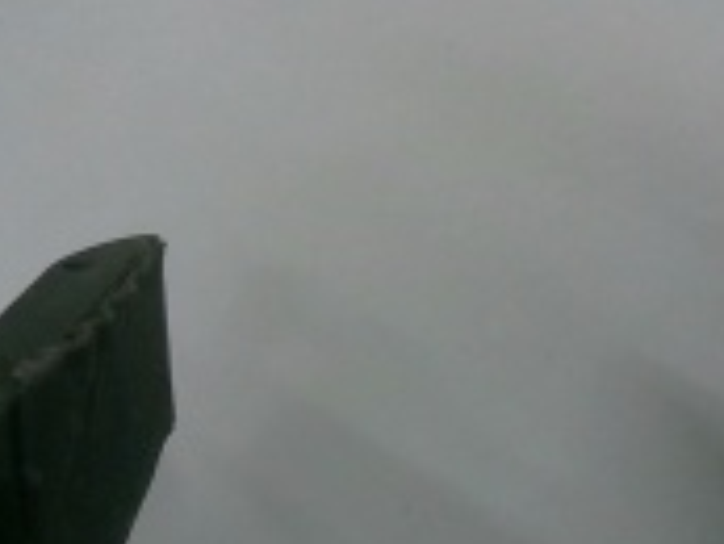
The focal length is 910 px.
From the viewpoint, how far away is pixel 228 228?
0.134m

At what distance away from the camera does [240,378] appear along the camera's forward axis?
0.124 m

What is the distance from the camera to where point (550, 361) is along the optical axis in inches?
4.79

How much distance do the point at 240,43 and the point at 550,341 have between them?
7.1 cm

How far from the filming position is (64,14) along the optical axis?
155 mm

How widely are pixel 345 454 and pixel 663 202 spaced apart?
5.8cm

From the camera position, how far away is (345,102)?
14.3 cm

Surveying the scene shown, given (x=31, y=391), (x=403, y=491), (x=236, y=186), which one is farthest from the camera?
(x=236, y=186)

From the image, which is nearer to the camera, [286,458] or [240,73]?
[286,458]

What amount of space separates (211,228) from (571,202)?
0.053 m

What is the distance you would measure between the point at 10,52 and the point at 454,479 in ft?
0.333

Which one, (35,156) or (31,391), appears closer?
(31,391)

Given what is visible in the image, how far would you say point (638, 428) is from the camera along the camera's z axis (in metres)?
0.117

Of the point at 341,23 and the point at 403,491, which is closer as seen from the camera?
the point at 403,491

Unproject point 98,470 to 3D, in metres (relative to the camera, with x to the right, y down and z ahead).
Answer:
(-0.022, 0.016, 0.076)

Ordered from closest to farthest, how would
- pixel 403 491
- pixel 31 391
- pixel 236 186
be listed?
pixel 31 391 < pixel 403 491 < pixel 236 186

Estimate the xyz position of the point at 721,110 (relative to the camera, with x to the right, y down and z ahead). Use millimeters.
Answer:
(55, -25, 137)

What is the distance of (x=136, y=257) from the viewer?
0.090 m

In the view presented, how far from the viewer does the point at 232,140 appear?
0.463ft

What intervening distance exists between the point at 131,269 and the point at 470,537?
2.13 inches

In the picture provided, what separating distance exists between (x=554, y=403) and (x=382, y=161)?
0.146 ft

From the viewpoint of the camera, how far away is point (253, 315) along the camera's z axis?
12.8 cm

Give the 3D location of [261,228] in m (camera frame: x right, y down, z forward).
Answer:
(-0.015, -0.007, 0.134)
